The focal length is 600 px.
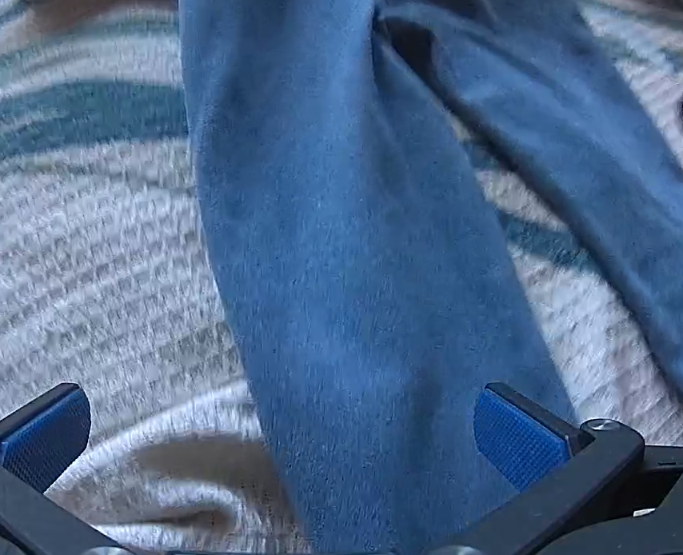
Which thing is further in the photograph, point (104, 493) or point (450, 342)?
point (450, 342)

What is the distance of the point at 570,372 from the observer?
0.230m

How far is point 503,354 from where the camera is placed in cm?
21.3

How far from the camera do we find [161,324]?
20.3 centimetres

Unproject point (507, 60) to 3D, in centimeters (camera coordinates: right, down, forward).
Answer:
(9.4, -11.8, 30.7)

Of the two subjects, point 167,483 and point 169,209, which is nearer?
point 167,483

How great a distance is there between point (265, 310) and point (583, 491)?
13.5 cm

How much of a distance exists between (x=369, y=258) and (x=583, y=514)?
0.146 metres

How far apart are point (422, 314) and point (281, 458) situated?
0.072 meters

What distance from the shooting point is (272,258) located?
0.684 ft

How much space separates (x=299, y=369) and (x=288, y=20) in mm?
182

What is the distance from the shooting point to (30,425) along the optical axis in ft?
0.355

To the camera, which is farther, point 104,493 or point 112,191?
point 112,191

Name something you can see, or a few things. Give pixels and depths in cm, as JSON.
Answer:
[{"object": "bed", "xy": [73, 224], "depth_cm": 22.2}]

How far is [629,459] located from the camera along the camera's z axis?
84 mm

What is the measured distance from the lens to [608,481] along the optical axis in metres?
0.078

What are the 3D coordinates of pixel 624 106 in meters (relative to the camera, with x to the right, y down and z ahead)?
(0.172, -0.099, 0.321)

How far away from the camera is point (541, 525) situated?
0.067 m
